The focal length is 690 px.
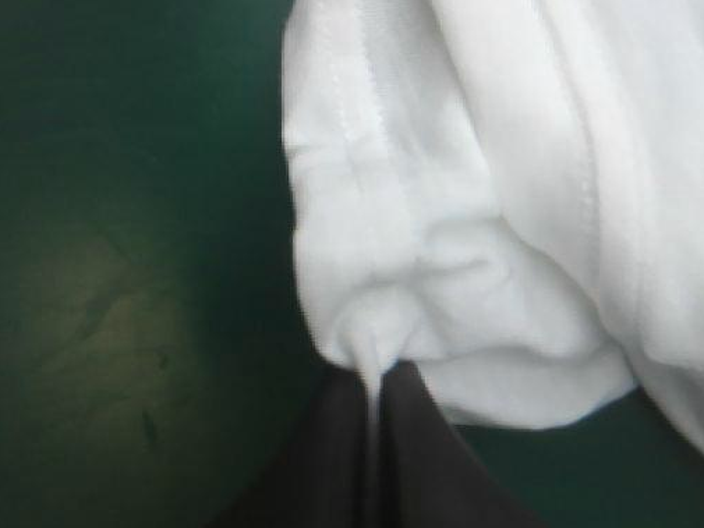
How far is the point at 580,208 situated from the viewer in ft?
0.445

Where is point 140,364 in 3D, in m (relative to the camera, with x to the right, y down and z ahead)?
(-0.046, 0.022, 0.152)

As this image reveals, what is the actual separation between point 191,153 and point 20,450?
75 mm

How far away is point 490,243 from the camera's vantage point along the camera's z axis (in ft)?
0.462

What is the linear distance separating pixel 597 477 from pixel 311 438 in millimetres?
89

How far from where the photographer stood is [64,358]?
0.152 metres

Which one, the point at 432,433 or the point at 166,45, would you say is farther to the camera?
the point at 166,45

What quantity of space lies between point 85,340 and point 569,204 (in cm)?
10.5

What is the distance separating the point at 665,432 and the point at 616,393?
14 mm

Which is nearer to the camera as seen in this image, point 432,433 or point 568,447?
point 432,433

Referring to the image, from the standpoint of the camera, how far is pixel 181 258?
0.483ft

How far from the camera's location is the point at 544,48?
0.443 feet

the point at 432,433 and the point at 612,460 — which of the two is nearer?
the point at 432,433

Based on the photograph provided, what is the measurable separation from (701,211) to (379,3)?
3.01 inches

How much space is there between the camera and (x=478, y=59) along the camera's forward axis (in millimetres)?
135

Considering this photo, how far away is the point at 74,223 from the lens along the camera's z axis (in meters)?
0.147

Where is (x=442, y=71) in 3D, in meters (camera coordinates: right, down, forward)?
(0.018, -0.039, 0.138)

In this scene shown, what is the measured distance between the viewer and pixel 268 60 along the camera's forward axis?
14.1cm

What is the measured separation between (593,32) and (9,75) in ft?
0.390

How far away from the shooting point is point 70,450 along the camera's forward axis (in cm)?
15.6

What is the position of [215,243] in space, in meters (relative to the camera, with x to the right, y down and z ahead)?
(-0.029, -0.004, 0.146)
